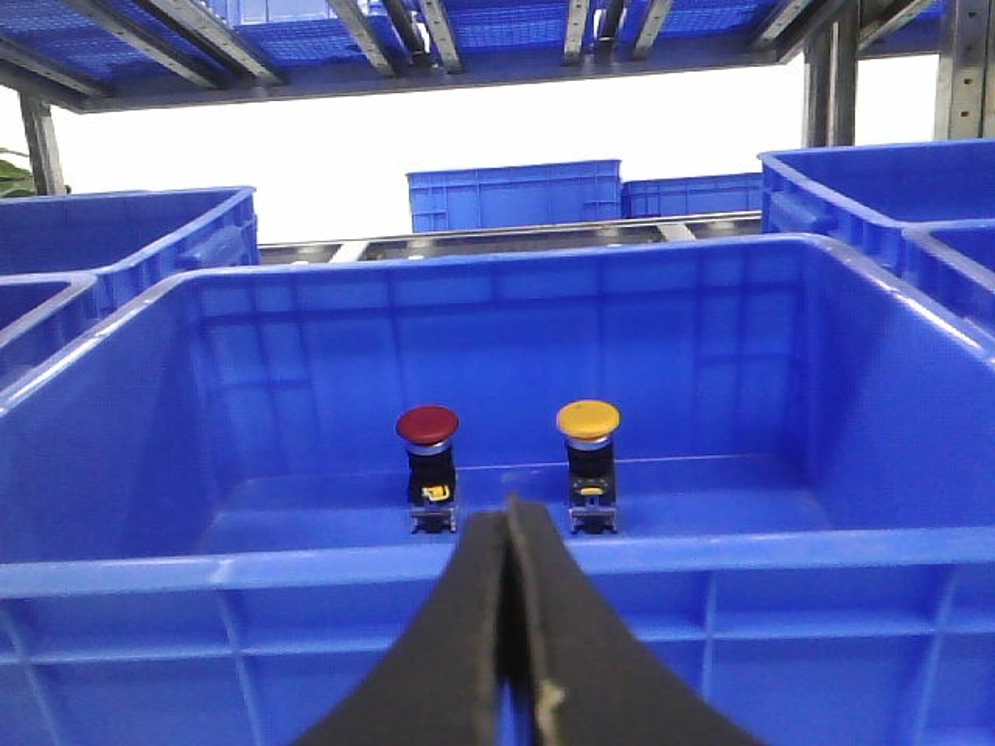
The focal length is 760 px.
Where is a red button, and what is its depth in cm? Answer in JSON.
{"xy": [423, 426], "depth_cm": 46.1}
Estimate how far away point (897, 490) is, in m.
0.378
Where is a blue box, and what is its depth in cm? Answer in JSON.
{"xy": [219, 229], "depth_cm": 69.1}
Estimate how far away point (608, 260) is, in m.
0.486
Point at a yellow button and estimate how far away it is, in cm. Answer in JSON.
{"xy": [588, 418], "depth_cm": 45.3}
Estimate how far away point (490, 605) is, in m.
0.085
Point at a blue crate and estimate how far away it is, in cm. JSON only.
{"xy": [557, 193], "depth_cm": 145.4}
